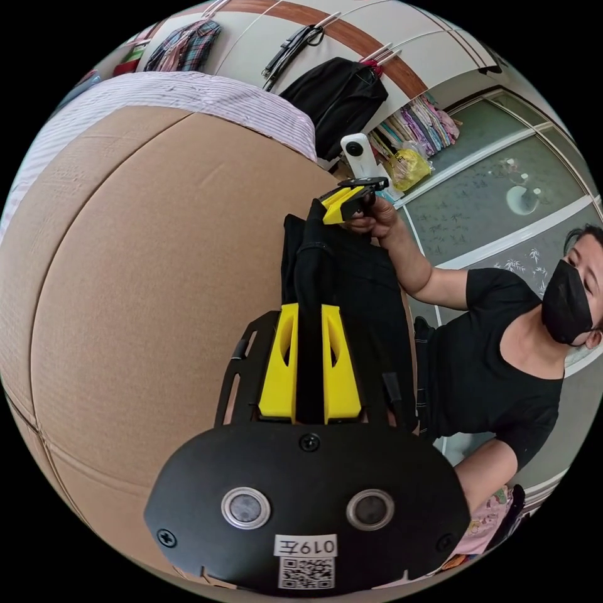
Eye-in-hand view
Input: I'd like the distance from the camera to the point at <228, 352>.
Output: 21.2 centimetres
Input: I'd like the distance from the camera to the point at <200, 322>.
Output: 20.2 centimetres
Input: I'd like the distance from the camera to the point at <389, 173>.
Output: 175.9 centimetres
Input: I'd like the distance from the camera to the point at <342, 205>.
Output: 27.2 centimetres
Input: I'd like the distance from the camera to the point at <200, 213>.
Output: 23.5 centimetres
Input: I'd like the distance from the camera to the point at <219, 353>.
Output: 20.5 centimetres
